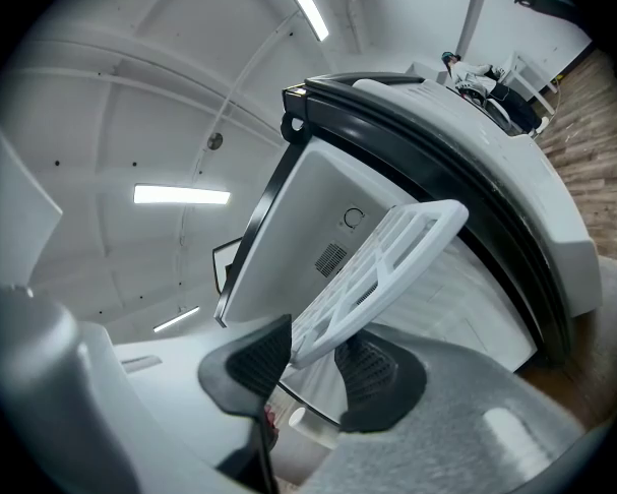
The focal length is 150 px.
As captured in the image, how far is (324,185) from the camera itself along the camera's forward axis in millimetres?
211

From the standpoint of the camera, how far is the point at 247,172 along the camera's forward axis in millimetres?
2595

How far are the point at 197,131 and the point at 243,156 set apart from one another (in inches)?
35.39

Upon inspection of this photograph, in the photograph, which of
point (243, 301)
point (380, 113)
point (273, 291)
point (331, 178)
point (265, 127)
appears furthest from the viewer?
point (265, 127)

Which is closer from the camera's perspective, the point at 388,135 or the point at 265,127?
the point at 388,135

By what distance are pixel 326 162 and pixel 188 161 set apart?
251.5 centimetres

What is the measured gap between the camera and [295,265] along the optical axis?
1.279 ft

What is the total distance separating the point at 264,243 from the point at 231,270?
81mm

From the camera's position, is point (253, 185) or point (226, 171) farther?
point (253, 185)

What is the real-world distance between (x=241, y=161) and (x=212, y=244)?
1.883m

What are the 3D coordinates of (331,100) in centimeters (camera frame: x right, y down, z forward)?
(1.7, -11.0, 8.7)

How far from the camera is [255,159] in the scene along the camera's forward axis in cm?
251.8

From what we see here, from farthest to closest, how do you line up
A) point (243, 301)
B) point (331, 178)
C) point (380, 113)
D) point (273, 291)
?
point (273, 291) → point (243, 301) → point (331, 178) → point (380, 113)

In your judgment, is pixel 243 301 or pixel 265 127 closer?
pixel 243 301

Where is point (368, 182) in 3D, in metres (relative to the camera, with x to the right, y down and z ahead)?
(0.058, -0.063, 0.137)

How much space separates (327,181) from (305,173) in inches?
1.98

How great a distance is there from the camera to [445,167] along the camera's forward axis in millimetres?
70

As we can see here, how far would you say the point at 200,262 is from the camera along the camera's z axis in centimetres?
312.5

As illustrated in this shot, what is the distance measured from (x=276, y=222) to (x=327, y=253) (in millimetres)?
206

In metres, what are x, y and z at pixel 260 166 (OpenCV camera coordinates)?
(-0.938, -1.565, 2.715)

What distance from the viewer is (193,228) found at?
2.471 metres

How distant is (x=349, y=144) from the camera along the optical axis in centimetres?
12.3

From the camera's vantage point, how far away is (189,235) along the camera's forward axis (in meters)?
2.479
